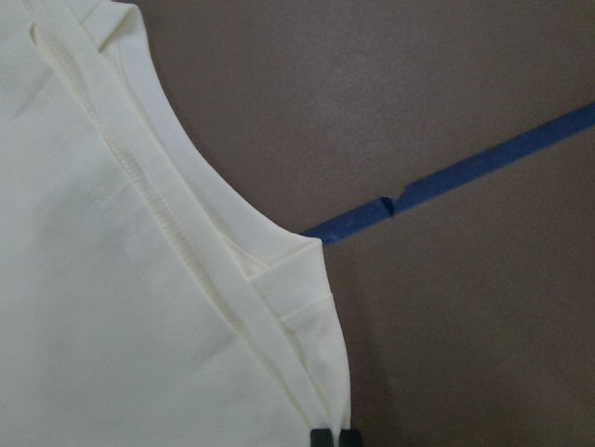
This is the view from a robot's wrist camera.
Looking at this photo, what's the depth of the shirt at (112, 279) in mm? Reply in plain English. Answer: The camera is separated from the shirt at (112, 279) by 189 mm.
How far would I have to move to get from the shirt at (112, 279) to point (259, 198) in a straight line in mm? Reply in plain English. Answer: The direct distance between the shirt at (112, 279) and point (259, 198) works out to 74 mm.
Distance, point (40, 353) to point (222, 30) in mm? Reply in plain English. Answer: distance from point (40, 353) to point (222, 30) is roughly 179 mm
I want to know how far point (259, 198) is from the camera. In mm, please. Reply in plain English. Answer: In camera coordinates, point (259, 198) has a depth of 194 mm.
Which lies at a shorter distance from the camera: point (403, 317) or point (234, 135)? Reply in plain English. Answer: In the depth comparison of point (403, 317) and point (234, 135), the closer one is point (403, 317).
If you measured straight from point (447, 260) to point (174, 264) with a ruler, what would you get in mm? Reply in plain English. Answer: The straight-line distance between point (447, 260) and point (174, 264) is 114 mm.
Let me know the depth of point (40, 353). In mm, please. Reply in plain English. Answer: The camera sees point (40, 353) at a depth of 181 mm.
